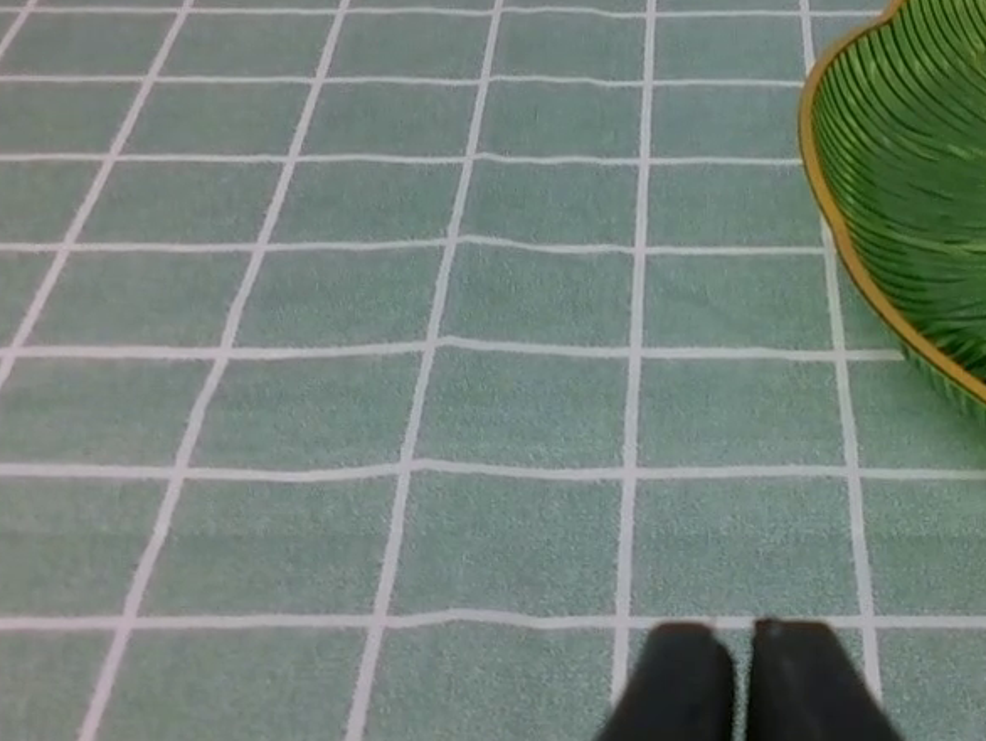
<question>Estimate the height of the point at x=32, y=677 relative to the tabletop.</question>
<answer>around 0.0 cm</answer>
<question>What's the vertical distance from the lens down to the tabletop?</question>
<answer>around 23.3 cm</answer>
